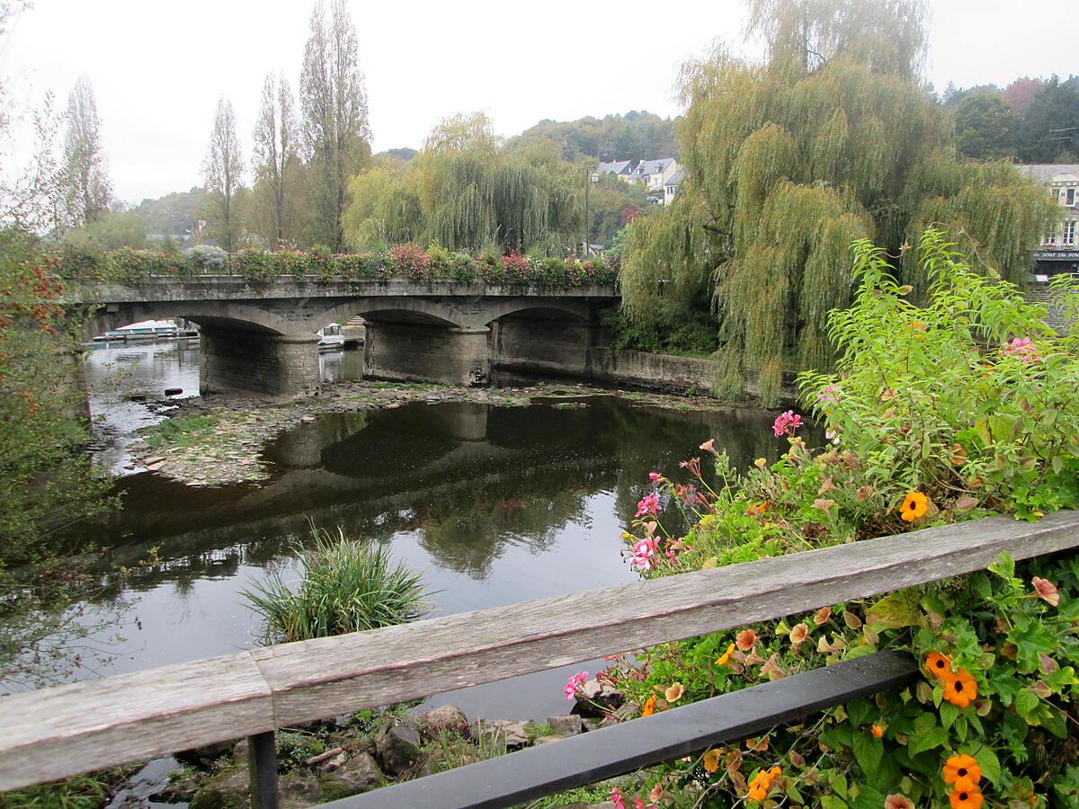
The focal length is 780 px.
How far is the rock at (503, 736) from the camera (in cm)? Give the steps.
Opposite edges: (469, 735), (528, 735)
Real size ≈ 38.9 cm
Apparent size = 528 − 469 = 59 px
Depth = focal length × real size ÷ apparent size = 780 × 38.9 ÷ 59 = 514.3 cm
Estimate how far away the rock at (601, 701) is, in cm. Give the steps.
Opposite edges: (573, 699), (624, 699)
Real size ≈ 37.5 cm
Apparent size = 624 − 573 = 51 px
Depth = focal length × real size ÷ apparent size = 780 × 37.5 ÷ 51 = 573.5 cm
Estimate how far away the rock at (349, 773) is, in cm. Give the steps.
Opposite edges: (324, 794), (378, 765)
Real size ≈ 35.1 cm
Apparent size = √((378 − 324)² + (794 − 765)²) = 61 px
Depth = focal length × real size ÷ apparent size = 780 × 35.1 ÷ 61 = 448.8 cm
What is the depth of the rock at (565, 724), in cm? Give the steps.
Opposite edges: (548, 726), (583, 724)
Real size ≈ 23.5 cm
Apparent size = √((583 − 548)² + (726 − 724)²) = 35 px
Depth = focal length × real size ÷ apparent size = 780 × 23.5 ÷ 35 = 523.7 cm
